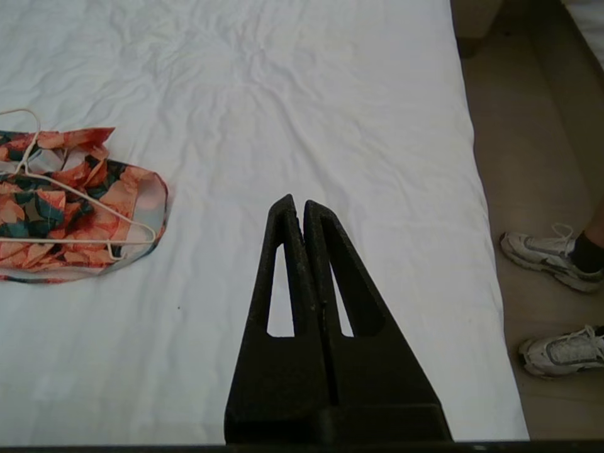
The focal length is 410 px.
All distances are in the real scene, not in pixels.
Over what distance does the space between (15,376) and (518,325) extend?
1.339 meters

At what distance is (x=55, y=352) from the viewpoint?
495 millimetres

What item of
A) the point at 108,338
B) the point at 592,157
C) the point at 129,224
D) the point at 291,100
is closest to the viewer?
the point at 108,338

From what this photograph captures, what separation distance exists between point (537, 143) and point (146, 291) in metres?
1.612

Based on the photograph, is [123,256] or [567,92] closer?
[123,256]

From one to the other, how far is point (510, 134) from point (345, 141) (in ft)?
3.953

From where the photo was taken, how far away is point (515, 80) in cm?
182.4

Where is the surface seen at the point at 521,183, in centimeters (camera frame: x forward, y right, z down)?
(152.0, 79.1, -15.6)

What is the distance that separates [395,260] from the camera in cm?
61.1

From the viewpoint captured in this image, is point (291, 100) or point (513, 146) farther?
point (513, 146)

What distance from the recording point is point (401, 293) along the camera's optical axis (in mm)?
584

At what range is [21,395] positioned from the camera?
46.6cm

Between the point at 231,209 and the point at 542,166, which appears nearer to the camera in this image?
the point at 231,209

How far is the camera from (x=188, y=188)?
651 mm

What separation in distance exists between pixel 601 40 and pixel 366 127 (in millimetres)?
1183

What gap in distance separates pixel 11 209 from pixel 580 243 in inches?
59.88

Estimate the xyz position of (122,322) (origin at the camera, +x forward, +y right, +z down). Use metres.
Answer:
(0.525, -0.243, 0.130)

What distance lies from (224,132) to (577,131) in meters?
1.485

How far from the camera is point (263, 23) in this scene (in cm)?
90.3

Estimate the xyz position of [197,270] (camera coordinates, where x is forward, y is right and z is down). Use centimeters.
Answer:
(57.7, -15.4, 6.4)

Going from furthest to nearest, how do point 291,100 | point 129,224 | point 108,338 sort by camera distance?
point 291,100, point 129,224, point 108,338

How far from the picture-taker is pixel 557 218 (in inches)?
57.19

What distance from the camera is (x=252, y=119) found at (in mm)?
741
